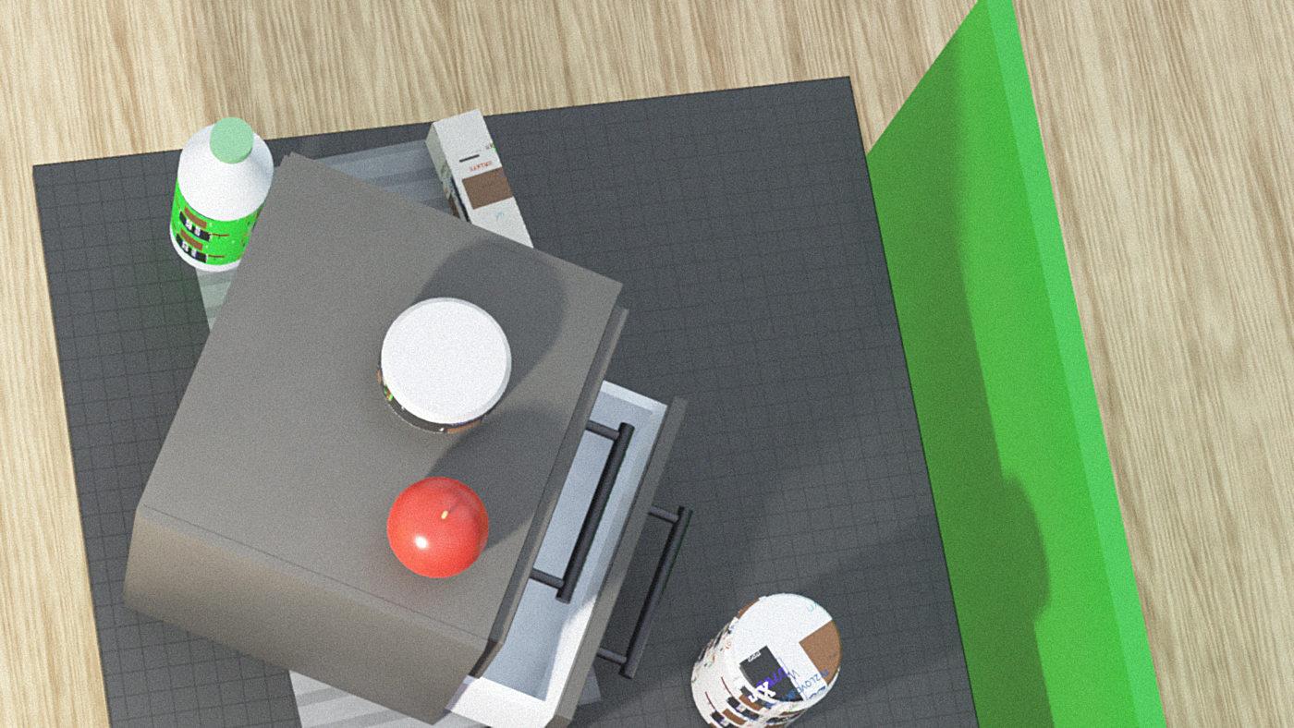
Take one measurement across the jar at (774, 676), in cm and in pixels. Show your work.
Real span ≈ 8.2 cm
Edge pixels: (729, 621), (804, 712)
Span in the image = √((804 - 729)² + (712 - 621)²) = 118 px
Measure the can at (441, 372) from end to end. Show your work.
Real span ≈ 8.9 cm
Edge pixels: (420, 429), (468, 302)
Span in the image = √((468 - 420)² + (429 - 302)²) = 136 px
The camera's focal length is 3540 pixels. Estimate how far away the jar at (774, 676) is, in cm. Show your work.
Depth = focal length × real span / span in the image = 3540 × 8.2 / 118 = 246.0 cm
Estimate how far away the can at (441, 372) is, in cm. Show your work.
Depth = focal length × real span / span in the image = 3540 × 8.9 / 136 = 231.7 cm
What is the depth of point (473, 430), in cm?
233.2
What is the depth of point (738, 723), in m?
2.545
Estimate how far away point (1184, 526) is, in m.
3.351
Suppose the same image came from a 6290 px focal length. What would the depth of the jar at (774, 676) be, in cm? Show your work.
Depth = focal length × real span / span in the image = 6290 × 8.2 / 118 = 437.1 cm
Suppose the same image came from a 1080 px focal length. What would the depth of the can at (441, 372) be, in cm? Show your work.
Depth = focal length × real span / span in the image = 1080 × 8.9 / 136 = 70.7 cm
